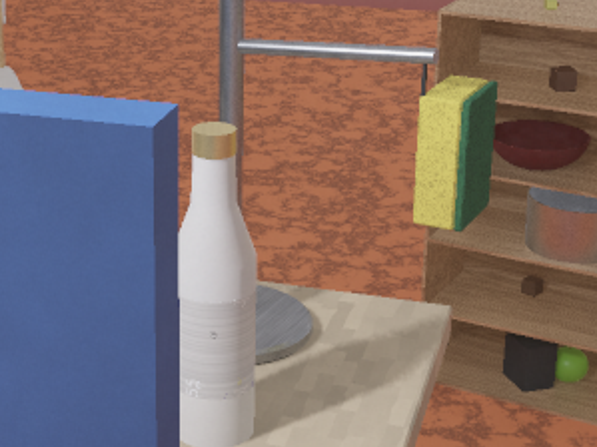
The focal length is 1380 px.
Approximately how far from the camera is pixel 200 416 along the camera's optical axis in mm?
981

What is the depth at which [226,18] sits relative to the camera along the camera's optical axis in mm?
1058

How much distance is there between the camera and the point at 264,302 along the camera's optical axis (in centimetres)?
118.8

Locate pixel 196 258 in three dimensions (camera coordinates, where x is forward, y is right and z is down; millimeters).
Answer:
(940, -69, 24)

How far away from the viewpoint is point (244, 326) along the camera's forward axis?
965 mm

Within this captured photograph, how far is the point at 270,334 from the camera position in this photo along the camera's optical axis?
1.132m

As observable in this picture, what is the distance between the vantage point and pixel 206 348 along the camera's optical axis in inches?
37.79

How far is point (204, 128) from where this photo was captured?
93.1 cm

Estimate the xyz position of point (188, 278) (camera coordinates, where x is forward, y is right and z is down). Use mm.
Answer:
(945, -75, 38)

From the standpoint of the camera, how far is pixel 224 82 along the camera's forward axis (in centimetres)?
107.8

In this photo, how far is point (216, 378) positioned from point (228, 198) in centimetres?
12.9

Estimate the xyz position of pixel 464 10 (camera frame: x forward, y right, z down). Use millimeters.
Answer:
(2386, 279, -362)

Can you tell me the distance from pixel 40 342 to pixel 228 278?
58.0 cm

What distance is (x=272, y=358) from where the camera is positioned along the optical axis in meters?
1.112
